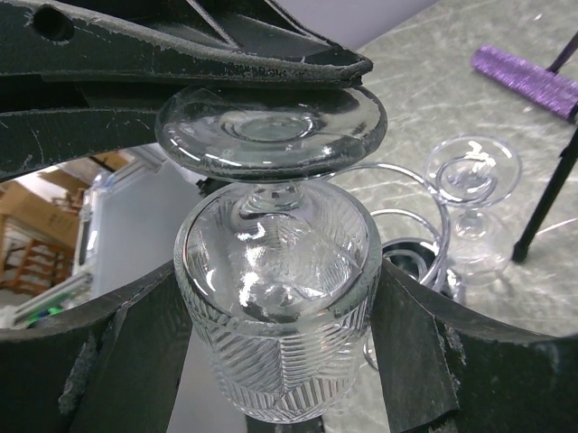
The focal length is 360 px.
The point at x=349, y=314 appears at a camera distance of 9.8 centimeters.
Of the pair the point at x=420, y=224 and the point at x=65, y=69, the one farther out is the point at x=420, y=224.
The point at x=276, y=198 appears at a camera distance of 10.0 centimeters.
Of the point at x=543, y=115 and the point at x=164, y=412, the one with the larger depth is the point at x=543, y=115.
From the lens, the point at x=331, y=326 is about 9.6 centimeters away.
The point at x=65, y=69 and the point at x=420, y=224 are 50.0 centimeters apart.
